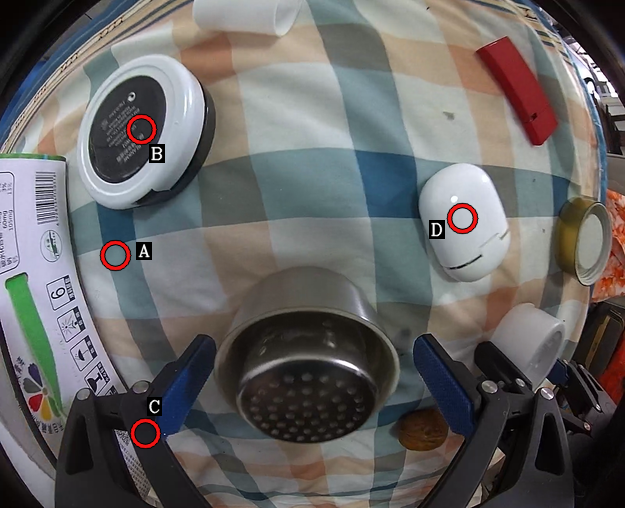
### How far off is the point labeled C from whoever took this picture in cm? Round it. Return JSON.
{"estimate_cm": 4}

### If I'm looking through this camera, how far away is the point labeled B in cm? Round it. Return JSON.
{"estimate_cm": 7}

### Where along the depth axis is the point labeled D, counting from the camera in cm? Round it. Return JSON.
{"estimate_cm": 8}

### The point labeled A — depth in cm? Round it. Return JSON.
{"estimate_cm": 9}

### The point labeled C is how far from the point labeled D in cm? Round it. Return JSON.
{"estimate_cm": 13}

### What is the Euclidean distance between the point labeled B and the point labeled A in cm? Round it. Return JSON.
{"estimate_cm": 6}

